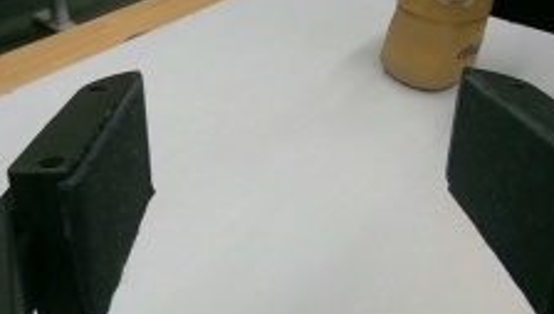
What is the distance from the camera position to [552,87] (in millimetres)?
442

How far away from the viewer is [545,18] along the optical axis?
2.991 ft

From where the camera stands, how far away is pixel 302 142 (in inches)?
14.99

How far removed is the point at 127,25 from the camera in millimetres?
554

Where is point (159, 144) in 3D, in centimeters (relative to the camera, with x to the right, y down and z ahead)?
(-8.2, -0.9, 37.5)

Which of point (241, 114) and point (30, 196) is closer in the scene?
point (30, 196)

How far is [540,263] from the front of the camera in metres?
0.09

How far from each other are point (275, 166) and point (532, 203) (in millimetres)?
275

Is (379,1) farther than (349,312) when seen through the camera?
Yes

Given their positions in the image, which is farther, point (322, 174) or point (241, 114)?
point (241, 114)

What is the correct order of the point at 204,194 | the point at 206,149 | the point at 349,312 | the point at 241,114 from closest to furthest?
the point at 349,312 < the point at 204,194 < the point at 206,149 < the point at 241,114

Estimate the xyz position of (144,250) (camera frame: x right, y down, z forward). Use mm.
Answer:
(-74, 52, 301)

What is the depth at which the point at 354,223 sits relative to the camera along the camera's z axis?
32.2 cm

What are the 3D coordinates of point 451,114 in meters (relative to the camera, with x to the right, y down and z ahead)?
(0.133, -0.032, 0.411)

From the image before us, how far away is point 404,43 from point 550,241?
35.6cm

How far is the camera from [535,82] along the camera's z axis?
448mm

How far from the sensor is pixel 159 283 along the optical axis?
0.28m

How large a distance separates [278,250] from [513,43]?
1.101 feet

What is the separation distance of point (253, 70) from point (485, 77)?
0.36m

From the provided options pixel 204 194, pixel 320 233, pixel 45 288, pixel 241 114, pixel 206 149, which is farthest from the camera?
pixel 241 114

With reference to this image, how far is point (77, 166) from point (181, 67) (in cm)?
39.1

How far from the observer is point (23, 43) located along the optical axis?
185.5 cm
